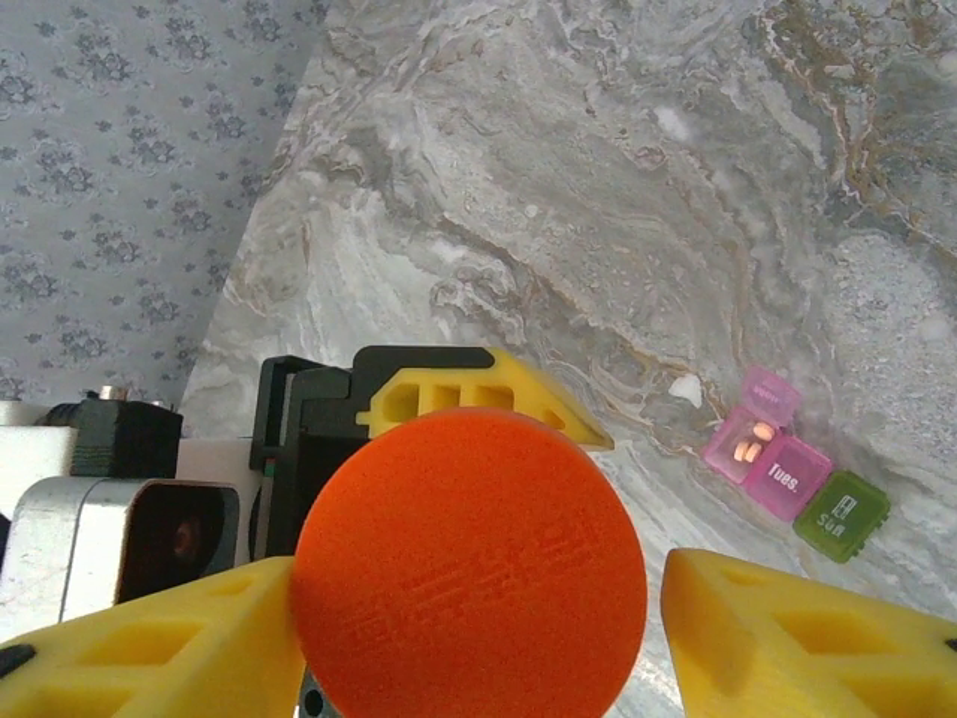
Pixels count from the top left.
Q: Compute the up-down displacement of the orange cap from the gripper's pointing axis in the gripper frame.
A: Up by 1.3 cm
Q: What distance along the pointing axis separates the jaws from the small white fleck located at 685,388?
A: 25.1 cm
Q: how far sideways is the small white fleck located at 685,388 from the tool tip
A: Right by 12.7 cm
